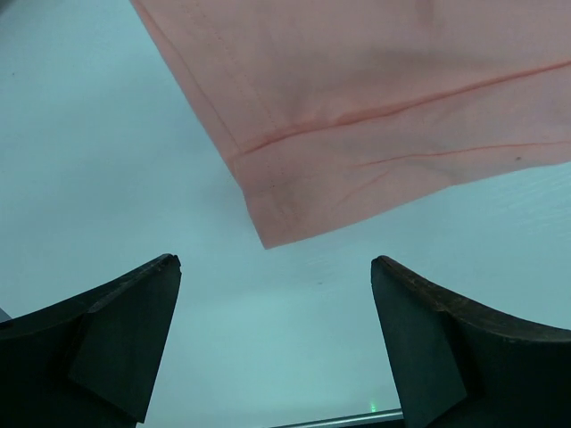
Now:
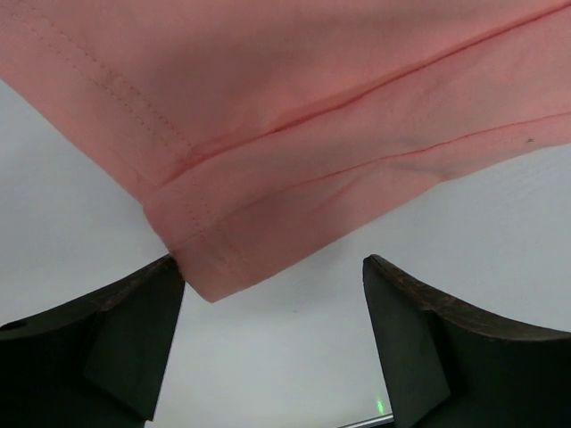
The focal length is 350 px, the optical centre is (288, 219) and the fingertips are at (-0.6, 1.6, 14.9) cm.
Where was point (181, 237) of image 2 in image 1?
[255, 194]
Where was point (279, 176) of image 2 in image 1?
[335, 161]
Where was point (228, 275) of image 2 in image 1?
[283, 227]
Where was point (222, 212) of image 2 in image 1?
[290, 178]
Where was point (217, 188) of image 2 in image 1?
[289, 162]
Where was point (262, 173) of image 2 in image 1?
[324, 157]
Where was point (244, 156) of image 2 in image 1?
[313, 142]
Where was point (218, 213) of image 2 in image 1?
[286, 178]
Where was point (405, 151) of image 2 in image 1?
[428, 153]
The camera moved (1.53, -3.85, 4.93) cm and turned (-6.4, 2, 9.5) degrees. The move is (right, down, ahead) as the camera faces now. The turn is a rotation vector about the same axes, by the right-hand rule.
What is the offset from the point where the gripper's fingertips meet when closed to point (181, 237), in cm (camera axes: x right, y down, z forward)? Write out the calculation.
Match in image 1: (255, 194)
Lens distortion: small
Without the rotation = (255, 194) rotated by (6.4, -2, -9.5) degrees = (235, 161)
Shift in y = 161 - 237 = -76 px
Pixels from centre = 161 - 219 = -58 px
Depth = (focal length * move down - pixels from centre * move ahead) / shift = (350 * (-3.85) - (-58) * 4.93) / (-76) = (-1347.5 - (-285.94)) / (-76) = -1061.56 / (-76) = 14.0 cm
Right of the camera = (x - centre x) * depth / focal length = (181 - 288) * 14.0 / 350 = -4.3 cm
Down from the camera = (y - centre y) * depth / focal length = (237 - 219) * 14.0 / 350 = 0.7 cm
From the fingertips = (right, down, depth) - fingertips = (-4.3, 0.7, 14.0) - (-0.6, 1.6, 14.9) = (-3.7, -0.9, -0.9) cm
Would the fingertips close on that exact spot? maybe
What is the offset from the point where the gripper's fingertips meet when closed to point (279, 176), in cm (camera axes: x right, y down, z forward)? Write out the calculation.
Match in image 1: (335, 161)
Lens distortion: small
Without the rotation = (335, 161) rotated by (6.4, -2, -9.5) degrees = (310, 114)
Shift in y = 114 - 176 = -62 px
Pixels from centre = 114 - 219 = -105 px
Depth = (focal length * move down - pixels from centre * move ahead) / shift = (350 * (-3.85) - (-105) * 4.93) / (-62) = (-1347.5 - (-517.65)) / (-62) = -829.85 / (-62) = 13.4 cm
Right of the camera = (x - centre x) * depth / focal length = (279 - 288) * 13.4 / 350 = -0.3 cm
Down from the camera = (y - centre y) * depth / focal length = (176 - 219) * 13.4 / 350 = -1.6 cm
From the fingertips = (right, down, depth) - fingertips = (-0.3, -1.6, 13.4) - (-0.6, 1.6, 14.9) = (0.3, -3.2, -1.5) cm
Would the fingertips close on that exact spot? no
